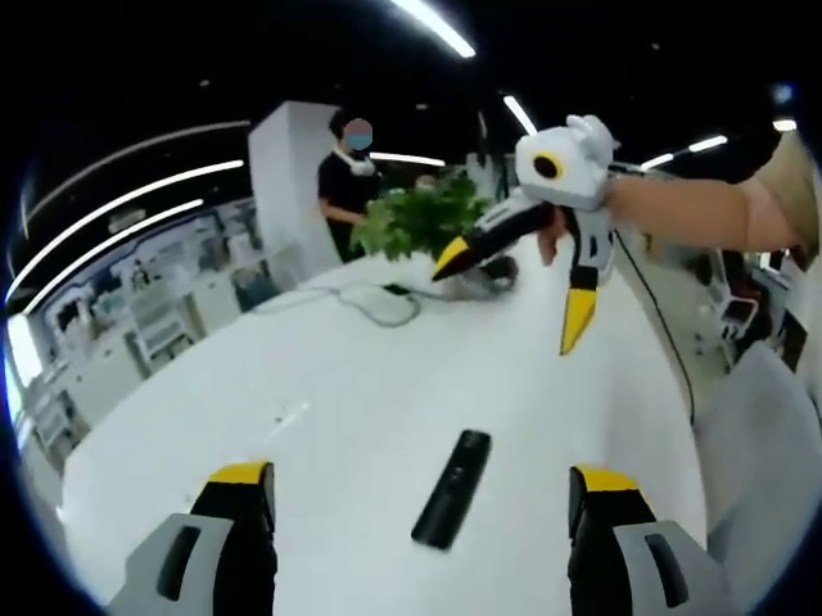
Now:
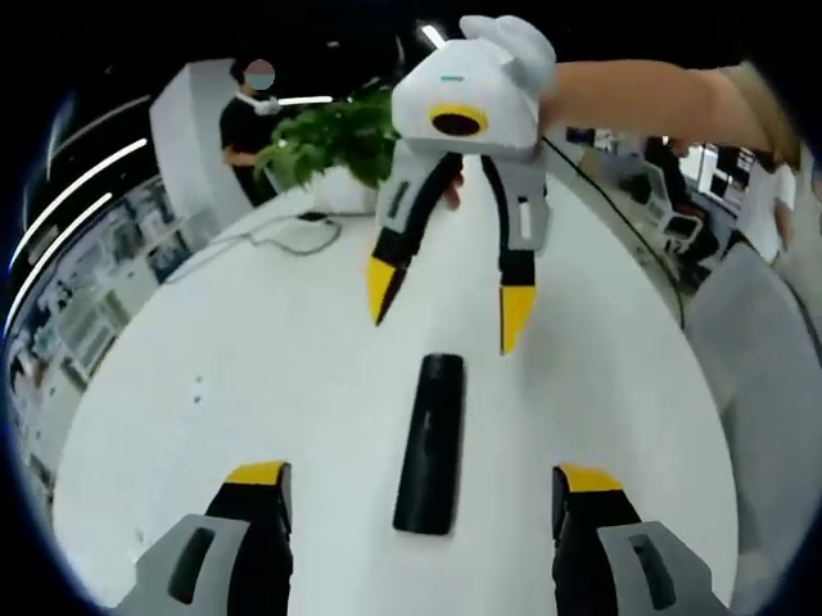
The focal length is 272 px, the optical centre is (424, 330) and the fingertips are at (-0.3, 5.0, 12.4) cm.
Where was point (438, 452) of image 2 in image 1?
[455, 494]
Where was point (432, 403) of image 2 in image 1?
[461, 463]
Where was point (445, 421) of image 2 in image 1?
[467, 476]
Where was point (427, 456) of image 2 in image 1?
[447, 495]
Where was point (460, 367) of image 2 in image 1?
[487, 442]
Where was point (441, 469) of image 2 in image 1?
[454, 505]
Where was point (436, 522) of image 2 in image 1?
[441, 541]
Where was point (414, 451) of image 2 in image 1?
[439, 491]
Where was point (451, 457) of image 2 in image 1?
[464, 499]
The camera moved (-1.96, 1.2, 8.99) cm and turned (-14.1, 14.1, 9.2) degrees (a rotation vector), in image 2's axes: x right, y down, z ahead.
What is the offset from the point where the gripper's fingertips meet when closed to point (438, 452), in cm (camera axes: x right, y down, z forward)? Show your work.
In image 1: (455, 494)
Lens distortion: too large to triangulate
Estimated depth: about 18.1 cm
Right of the camera: about 1.0 cm
Down from the camera: about 8.8 cm
Offset = (right, down, depth) - fingertips = (1.0, 8.8, 18.1) - (-0.3, 5.0, 12.4) = (1.3, 3.8, 5.7) cm
Between the fingers? no
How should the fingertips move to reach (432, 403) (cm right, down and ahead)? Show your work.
In image 1: (461, 463)
Lens distortion: too large to triangulate
Estimated depth: about 21.0 cm
Right of the camera: about 0.6 cm
Down from the camera: about 5.8 cm
Offset = (right, down, depth) - fingertips = (0.6, 5.8, 21.0) - (-0.3, 5.0, 12.4) = (0.9, 0.8, 8.6) cm
Between the fingers? no
